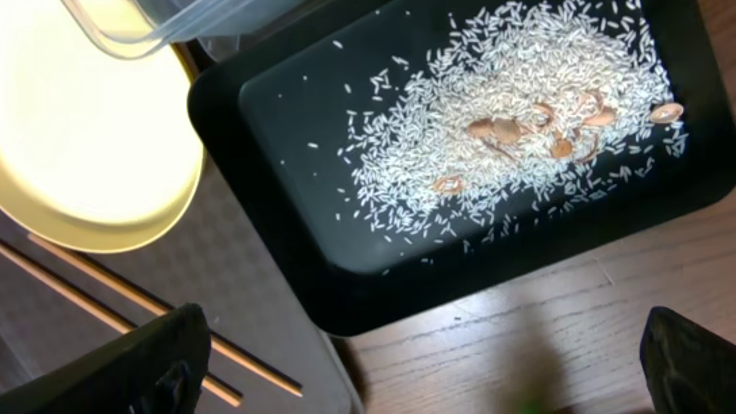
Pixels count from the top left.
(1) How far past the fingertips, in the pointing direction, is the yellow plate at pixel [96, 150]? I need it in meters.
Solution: Roughly 0.216 m.
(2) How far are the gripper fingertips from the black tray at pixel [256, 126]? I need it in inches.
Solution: That's about 9.3 in.
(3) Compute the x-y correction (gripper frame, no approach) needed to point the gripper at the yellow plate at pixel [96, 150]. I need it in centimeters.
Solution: Aligning the claw with the yellow plate at pixel [96, 150] in the end effector's frame takes 23.0 cm left and 3.6 cm down.
